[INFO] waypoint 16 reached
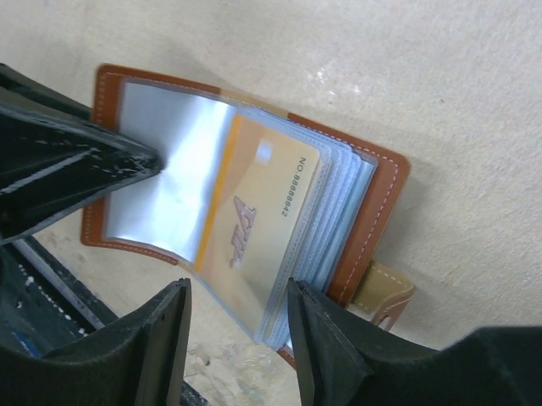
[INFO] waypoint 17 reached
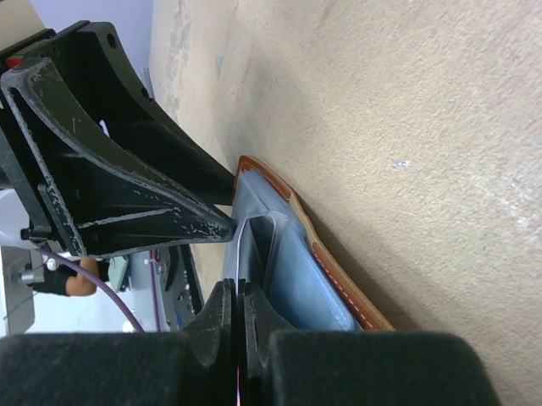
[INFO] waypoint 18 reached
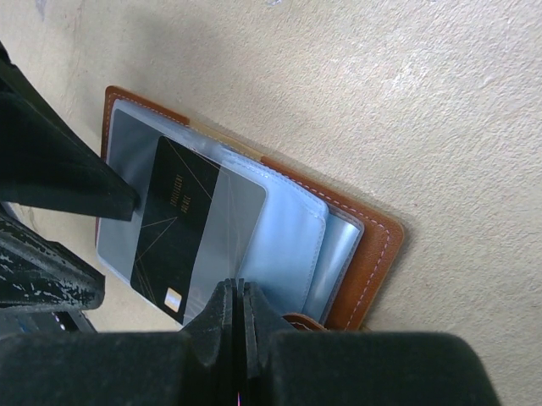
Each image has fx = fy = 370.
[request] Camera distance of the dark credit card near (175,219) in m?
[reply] 0.162 meters
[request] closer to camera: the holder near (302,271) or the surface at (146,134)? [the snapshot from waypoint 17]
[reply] The holder near (302,271)
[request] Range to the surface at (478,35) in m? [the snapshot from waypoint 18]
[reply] 0.101 meters
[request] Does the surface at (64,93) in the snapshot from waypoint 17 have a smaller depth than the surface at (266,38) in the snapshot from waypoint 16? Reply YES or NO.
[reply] YES
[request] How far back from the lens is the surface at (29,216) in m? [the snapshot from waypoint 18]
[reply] 0.289 meters
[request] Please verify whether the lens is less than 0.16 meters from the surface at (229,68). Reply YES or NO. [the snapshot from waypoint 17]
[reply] NO
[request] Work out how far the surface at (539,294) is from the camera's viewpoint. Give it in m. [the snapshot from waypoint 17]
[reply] 0.080 meters
